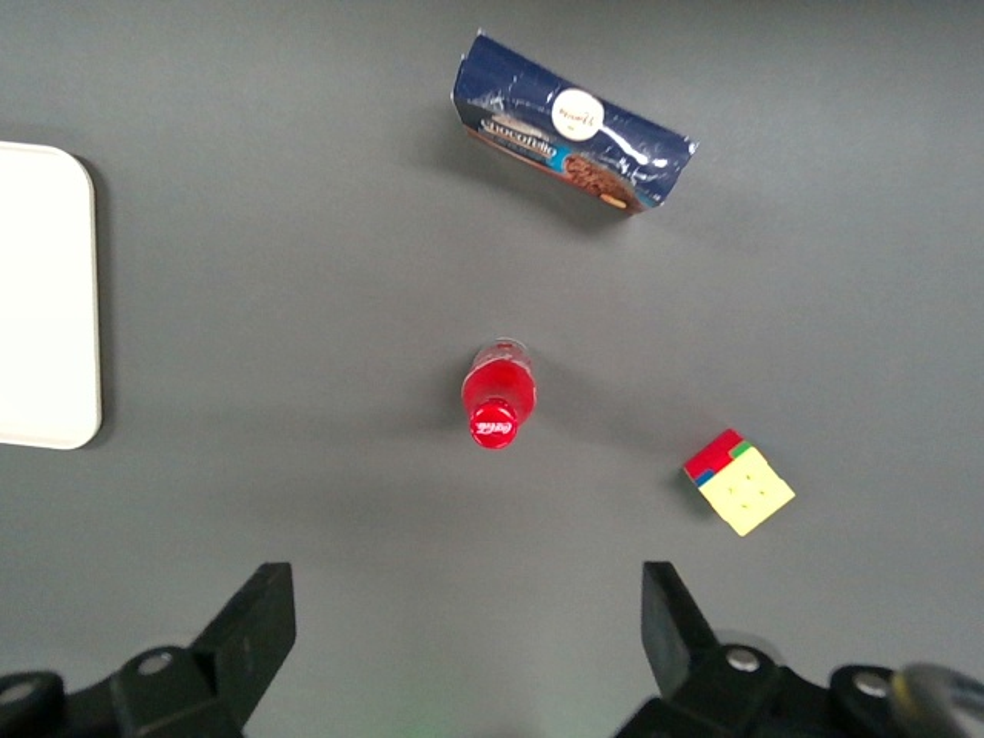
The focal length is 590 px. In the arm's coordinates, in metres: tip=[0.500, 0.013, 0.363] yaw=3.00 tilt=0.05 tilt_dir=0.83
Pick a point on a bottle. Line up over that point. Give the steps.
Bottle: pixel (500, 388)
Going straight down, the gripper lands at: (494, 404)
Gap right in the image: about 0.002 m
Gap up in the image: about 0.004 m
Image right, in the arm's axes = (cos(yaw), sin(yaw)) = (cos(3.00), sin(3.00)) = (-0.990, 0.141)
Image up, in the arm's axes = (-sin(yaw), cos(yaw)) = (-0.141, -0.990)
Move = gap right * image right + gap up * image up = 0.002 * (-0.990, 0.141) + 0.004 * (-0.141, -0.990) = (-0.003, -0.004) m
Target = tip + move = (0.500, 0.013) + (-0.003, -0.004) = (0.497, 0.009) m
Length of the move = sqrt((-0.003)^2 + (-0.004)^2) = 0.005 m
Already lined up (within 0.02 m)? 0.005 < 0.02, so yes
